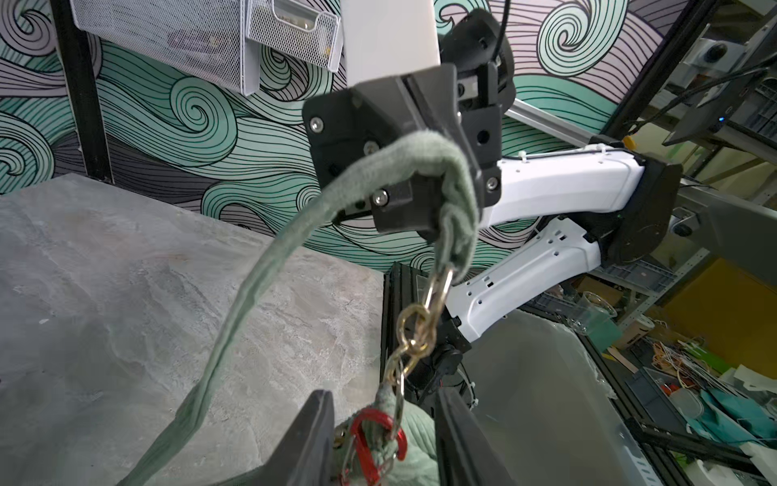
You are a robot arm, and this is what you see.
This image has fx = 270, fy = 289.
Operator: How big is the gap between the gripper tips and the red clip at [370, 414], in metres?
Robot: Roughly 0.024 metres
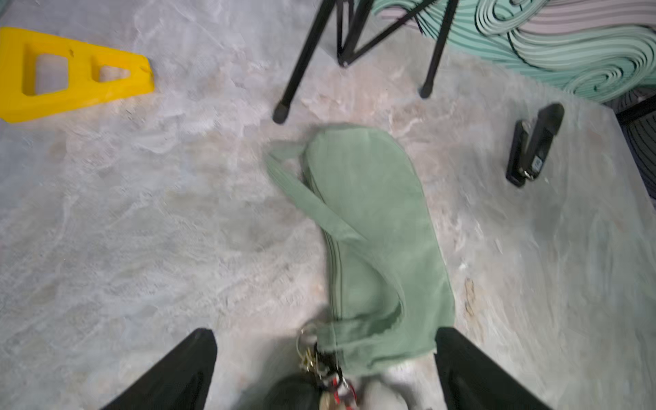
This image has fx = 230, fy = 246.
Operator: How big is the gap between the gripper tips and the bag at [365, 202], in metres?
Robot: Roughly 0.224 metres
